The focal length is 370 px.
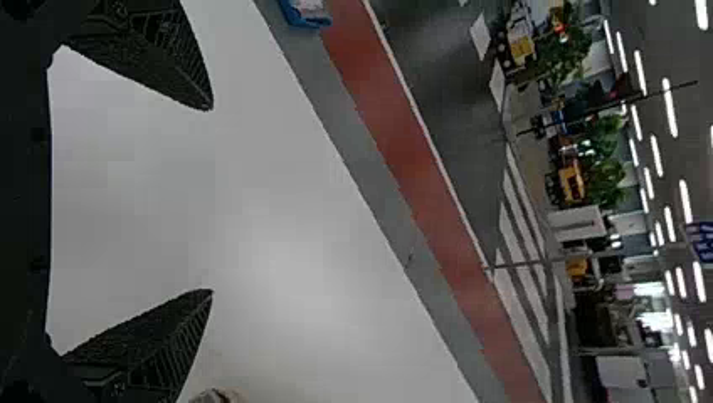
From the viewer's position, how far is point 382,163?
233.0 cm

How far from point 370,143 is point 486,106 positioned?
4002 mm

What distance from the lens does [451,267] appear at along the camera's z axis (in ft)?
9.509

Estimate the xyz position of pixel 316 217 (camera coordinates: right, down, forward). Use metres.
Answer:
(-0.045, 0.020, 0.415)

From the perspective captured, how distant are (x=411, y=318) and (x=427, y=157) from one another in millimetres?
2616

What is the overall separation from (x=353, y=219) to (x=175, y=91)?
1.064ft

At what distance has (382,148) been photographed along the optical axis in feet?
7.837

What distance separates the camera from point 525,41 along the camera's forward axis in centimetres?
777.4

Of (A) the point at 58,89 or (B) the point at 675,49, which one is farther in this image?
(B) the point at 675,49

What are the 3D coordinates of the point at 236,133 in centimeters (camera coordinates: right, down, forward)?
(-11.4, -6.3, 34.5)

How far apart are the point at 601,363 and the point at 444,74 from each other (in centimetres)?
706.7

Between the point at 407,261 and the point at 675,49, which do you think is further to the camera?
the point at 675,49

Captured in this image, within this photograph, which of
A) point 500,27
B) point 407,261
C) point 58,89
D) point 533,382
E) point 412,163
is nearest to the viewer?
point 58,89

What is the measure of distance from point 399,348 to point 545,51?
365.10 inches

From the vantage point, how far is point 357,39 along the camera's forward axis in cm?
245.5

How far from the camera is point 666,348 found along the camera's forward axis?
7.403 metres

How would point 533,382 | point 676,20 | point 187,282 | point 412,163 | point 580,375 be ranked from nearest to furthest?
point 187,282 → point 412,163 → point 533,382 → point 676,20 → point 580,375

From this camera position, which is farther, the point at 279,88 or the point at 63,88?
the point at 279,88

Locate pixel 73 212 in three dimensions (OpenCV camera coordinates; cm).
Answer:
(-17.8, 0.8, 22.6)

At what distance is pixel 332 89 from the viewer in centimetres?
203.3

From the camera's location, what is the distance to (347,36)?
7.685 ft

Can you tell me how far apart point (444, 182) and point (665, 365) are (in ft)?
25.260

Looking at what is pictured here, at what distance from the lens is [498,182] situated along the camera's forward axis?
495.9cm
